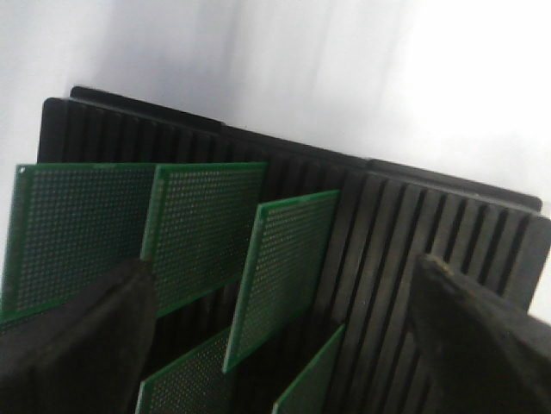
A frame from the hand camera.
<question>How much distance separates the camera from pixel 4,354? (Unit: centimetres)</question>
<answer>~6.5 centimetres</answer>
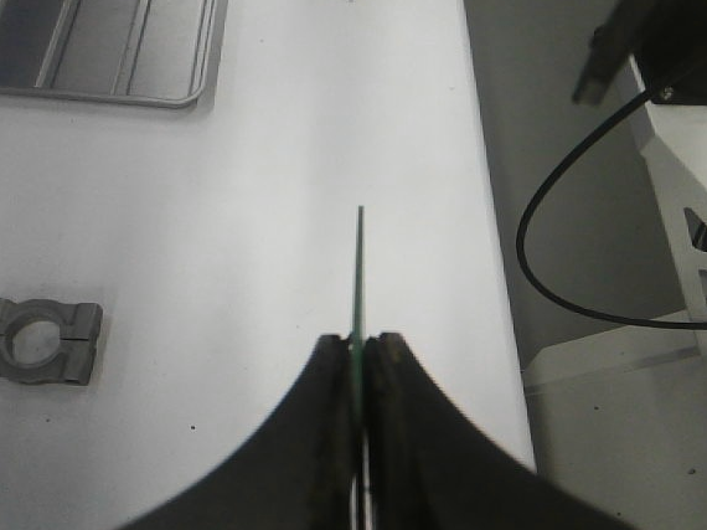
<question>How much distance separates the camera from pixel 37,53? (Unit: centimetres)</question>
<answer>~37.9 centimetres</answer>
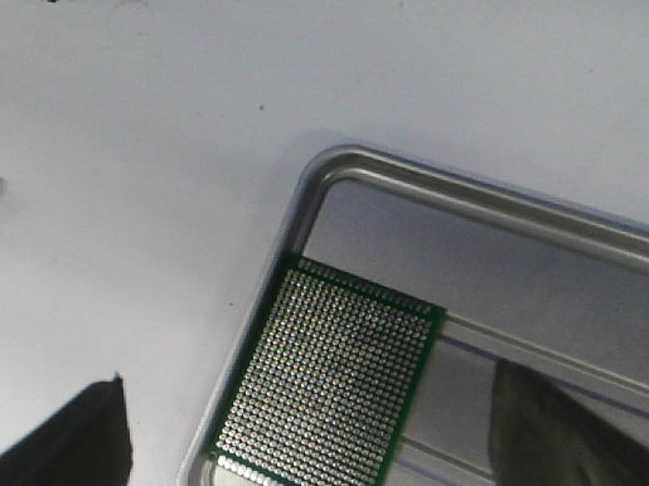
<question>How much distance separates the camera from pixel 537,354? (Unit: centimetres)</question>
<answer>~21.4 centimetres</answer>
